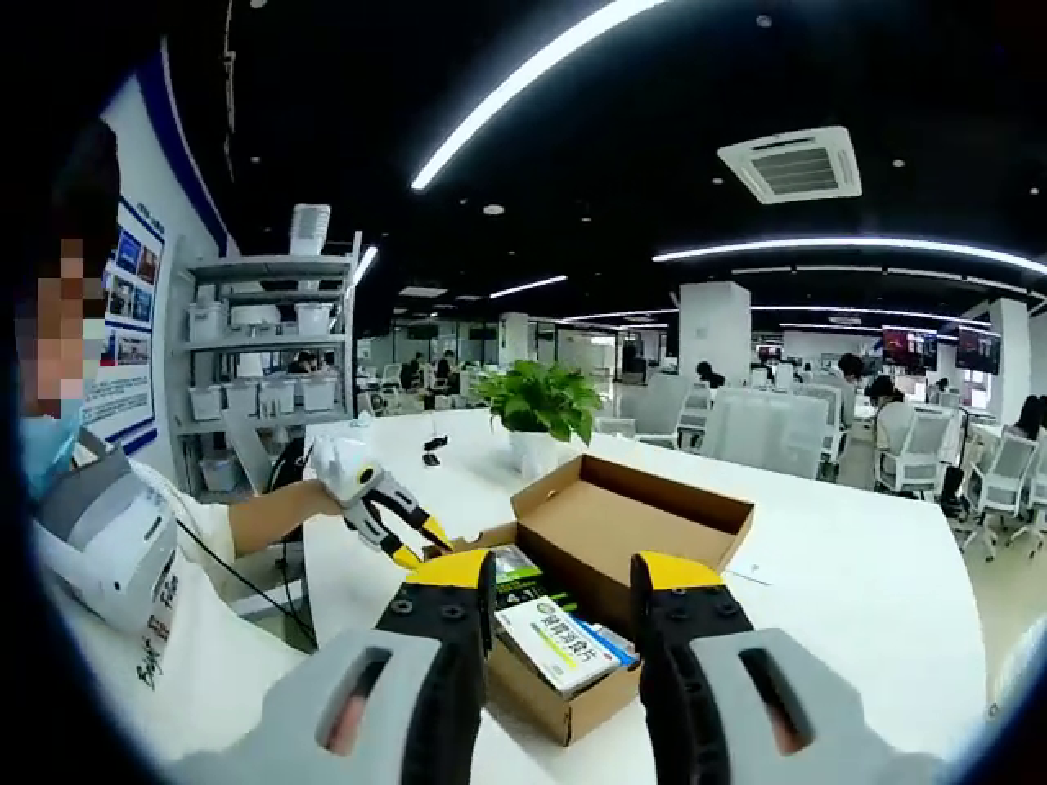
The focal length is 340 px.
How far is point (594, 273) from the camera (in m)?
5.073
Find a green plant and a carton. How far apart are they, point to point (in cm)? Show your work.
Green plant: at (535, 399), depth ≈ 91.2 cm
Carton: at (597, 511), depth ≈ 48.2 cm
Difference in the image plane ≈ 19.5 cm
Depth difference = 91.2 − 48.2 = 43.0 cm
Straight-line distance = √(difference in the image plane² + depth difference²) = √(19.5² + 43.0²) = 47.2 cm
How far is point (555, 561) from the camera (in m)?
0.426
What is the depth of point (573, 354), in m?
5.581
